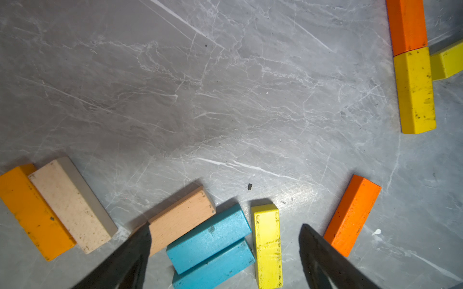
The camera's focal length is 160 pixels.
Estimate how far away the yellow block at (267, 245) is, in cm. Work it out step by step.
Actual size ≈ 3.1 cm
Edge pixels: (254, 247), (280, 245)
Size in the image = sqrt((280 - 254)^2 + (247 - 245)^2) = 26 px
Depth = focal length * actual size / size in the image = 160 * 3.1 / 26 = 19.1 cm
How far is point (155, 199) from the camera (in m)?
0.178
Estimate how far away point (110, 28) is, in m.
0.160
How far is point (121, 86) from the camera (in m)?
0.165
